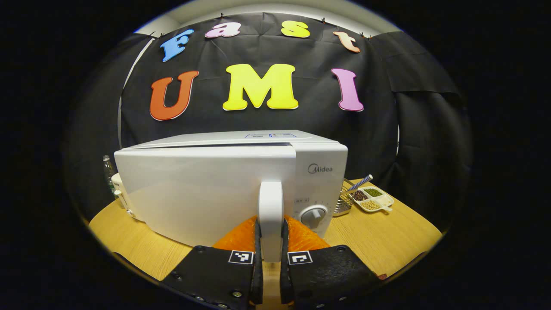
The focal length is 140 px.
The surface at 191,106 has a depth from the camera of 51 cm.
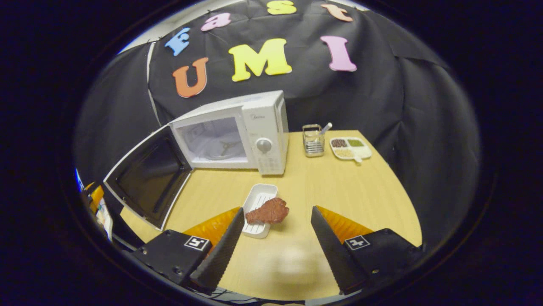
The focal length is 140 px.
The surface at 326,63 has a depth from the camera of 54 cm.
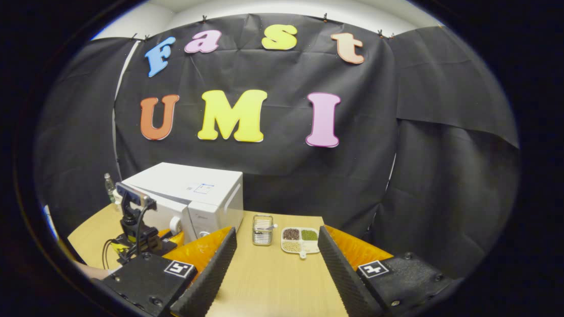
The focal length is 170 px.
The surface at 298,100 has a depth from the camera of 77 cm.
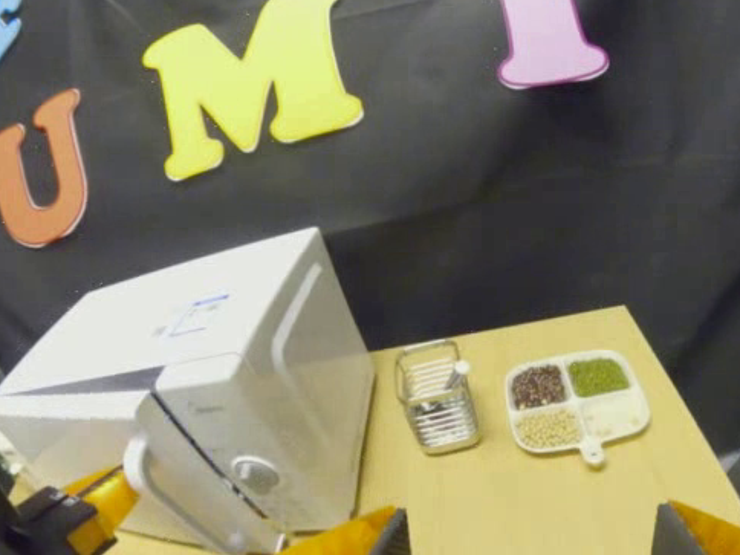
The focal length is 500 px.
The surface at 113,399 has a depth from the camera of 38 cm.
